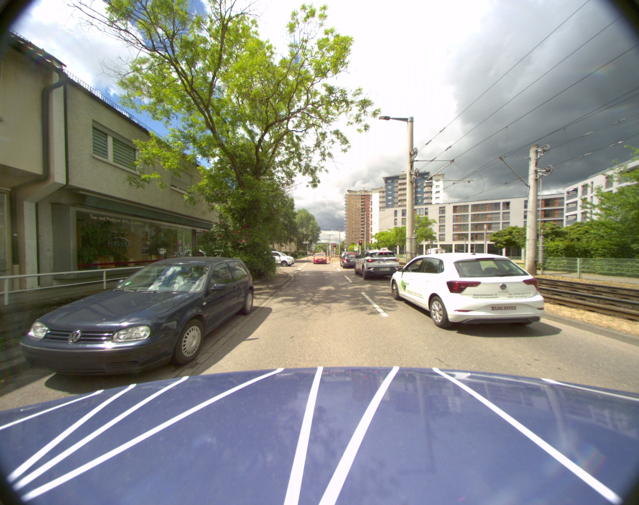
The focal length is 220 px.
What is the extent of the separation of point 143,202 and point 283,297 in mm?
7270

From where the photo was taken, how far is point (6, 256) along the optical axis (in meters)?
5.94

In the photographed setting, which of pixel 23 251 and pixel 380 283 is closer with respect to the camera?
pixel 23 251

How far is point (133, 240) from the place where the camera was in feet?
33.6

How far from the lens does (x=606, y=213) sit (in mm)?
11682

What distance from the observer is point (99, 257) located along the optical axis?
27.3 feet

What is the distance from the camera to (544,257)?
1303 centimetres

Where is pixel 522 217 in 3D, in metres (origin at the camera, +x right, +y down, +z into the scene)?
(54.39, -10.11, 60.42)

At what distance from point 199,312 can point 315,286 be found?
25.1 feet

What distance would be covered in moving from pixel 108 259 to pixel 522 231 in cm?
3162

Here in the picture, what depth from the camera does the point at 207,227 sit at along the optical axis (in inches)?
597

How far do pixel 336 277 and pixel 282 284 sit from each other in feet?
15.2

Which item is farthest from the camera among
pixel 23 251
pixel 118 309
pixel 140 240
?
pixel 140 240

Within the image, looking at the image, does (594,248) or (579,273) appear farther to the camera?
(594,248)

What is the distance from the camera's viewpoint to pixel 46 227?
22.6 ft

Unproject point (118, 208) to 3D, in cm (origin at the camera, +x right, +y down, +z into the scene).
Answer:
(-773, -177, 857)

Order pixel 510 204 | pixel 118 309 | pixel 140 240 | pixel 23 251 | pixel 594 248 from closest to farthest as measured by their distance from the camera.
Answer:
pixel 118 309 → pixel 23 251 → pixel 140 240 → pixel 594 248 → pixel 510 204

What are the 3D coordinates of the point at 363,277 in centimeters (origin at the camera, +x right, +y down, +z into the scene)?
(264, 141, 1396)

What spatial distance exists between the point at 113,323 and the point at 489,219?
80.1m

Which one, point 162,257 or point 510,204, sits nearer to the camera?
point 162,257

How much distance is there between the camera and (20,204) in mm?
6159

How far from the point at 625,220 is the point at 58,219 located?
2363 cm

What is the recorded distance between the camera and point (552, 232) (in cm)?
2072
